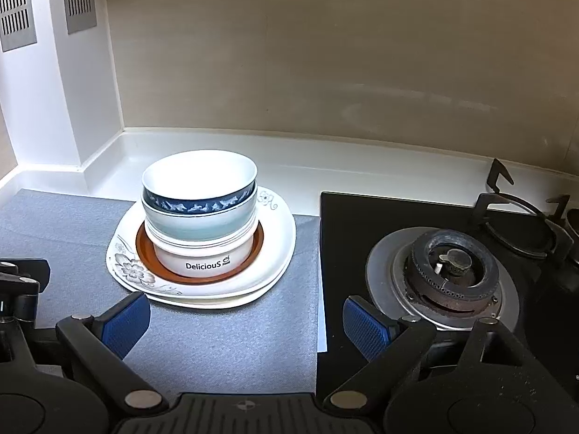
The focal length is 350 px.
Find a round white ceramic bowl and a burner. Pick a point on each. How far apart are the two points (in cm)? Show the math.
Round white ceramic bowl: at (199, 227), depth ≈ 31.3 cm
Burner: at (437, 275), depth ≈ 32.3 cm
Gap in the image plane ≈ 24.6 cm
Depth gap = 32.3 - 31.3 = 1.0 cm
Total distance = √(gap in the image plane² + depth gap²) = √(24.6² + 1.0²) = 24.6 cm
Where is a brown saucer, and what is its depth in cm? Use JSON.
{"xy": [152, 265], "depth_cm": 36.7}
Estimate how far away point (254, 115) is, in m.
0.552
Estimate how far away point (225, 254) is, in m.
0.344
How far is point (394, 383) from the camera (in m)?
0.063
